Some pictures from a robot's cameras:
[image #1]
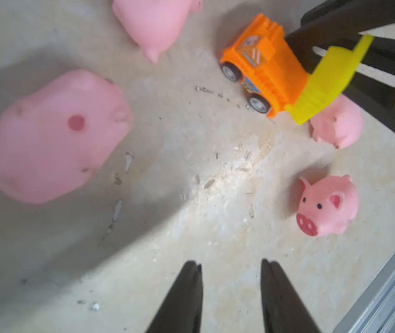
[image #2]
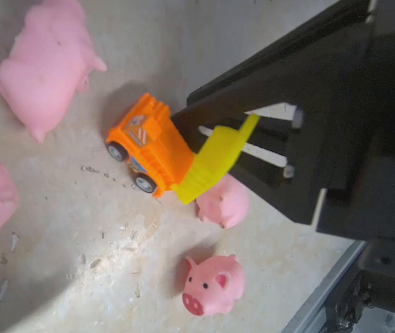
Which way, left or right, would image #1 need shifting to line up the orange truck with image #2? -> Left
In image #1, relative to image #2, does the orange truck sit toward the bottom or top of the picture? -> Top
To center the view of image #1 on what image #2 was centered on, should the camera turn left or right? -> Right
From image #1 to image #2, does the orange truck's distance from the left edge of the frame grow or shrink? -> Shrink
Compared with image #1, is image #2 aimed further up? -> Yes
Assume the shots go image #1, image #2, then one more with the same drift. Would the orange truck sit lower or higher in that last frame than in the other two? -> Lower
